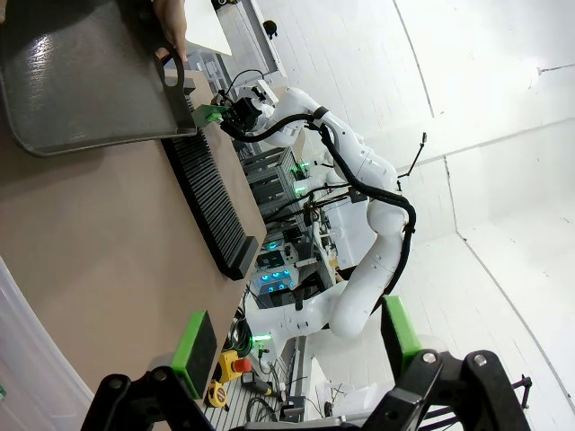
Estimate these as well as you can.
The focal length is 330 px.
1. How far is the surface at <139, 236> to the surface at <22, 271>?
A: 23.0 cm
B: 15.5 cm
A
2. Which is the closer of the two, the surface at <12, 288> or the surface at <395, 112>?
A: the surface at <12, 288>
B: the surface at <395, 112>
A
3. Camera-to-surface at <22, 271> range?
A: 26.0 cm
B: 47.7 cm
A
4. Distance of the surface at <15, 301> from the lens?
A: 17.4 cm
B: 28.6 cm
A
5. Give me the range from the camera to the surface at <139, 236>.
A: 104.6 cm
B: 48.4 cm
B
